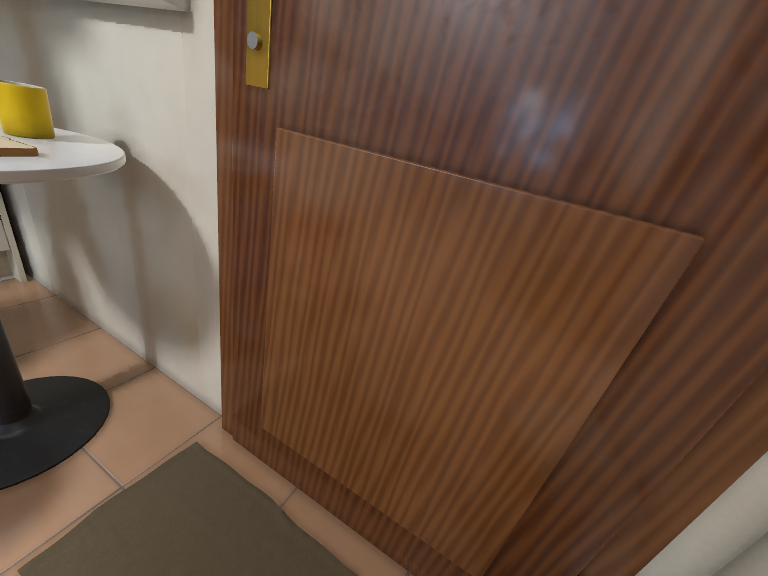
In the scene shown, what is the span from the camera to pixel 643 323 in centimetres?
37.4

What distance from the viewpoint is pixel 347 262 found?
543mm

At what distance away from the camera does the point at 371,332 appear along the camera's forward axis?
565 mm

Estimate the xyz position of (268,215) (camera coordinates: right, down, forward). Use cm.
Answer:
(-21.5, -13.5, 60.5)

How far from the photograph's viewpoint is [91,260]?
110.2 centimetres

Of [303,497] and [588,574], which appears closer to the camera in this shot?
[588,574]

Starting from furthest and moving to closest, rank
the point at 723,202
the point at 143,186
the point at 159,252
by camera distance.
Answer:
the point at 159,252 > the point at 143,186 > the point at 723,202

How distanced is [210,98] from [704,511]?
1057mm

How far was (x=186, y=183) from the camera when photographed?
2.464ft

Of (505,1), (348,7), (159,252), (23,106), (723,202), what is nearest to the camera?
(723,202)

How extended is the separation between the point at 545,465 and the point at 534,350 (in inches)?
7.46

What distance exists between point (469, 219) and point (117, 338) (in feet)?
4.480

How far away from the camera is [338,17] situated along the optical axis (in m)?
0.437

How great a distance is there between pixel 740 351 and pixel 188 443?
3.749 ft

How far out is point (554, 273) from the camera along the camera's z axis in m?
0.401

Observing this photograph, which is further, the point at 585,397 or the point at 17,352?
the point at 17,352

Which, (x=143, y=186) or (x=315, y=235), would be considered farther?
(x=143, y=186)

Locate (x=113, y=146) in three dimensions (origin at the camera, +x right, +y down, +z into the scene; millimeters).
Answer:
(-629, -329, 756)

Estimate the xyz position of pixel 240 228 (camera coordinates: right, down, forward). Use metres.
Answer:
(-0.287, -0.119, 0.651)

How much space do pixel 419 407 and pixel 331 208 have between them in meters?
0.369

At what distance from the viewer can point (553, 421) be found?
1.507 feet

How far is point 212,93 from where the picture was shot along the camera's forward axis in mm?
634

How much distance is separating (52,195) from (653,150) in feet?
5.219
